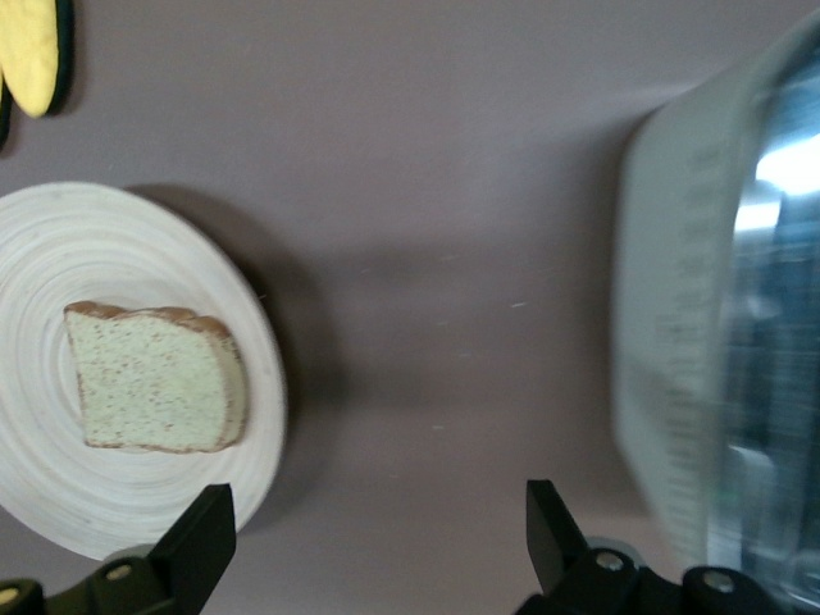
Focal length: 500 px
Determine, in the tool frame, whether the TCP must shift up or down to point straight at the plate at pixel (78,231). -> The gripper should go up.
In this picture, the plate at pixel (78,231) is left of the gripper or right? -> Left.
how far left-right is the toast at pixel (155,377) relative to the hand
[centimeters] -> Around 18.0 cm left.
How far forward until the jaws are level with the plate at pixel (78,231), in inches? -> About 8.2 in along the axis.
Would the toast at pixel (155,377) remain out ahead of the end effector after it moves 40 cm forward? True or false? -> false
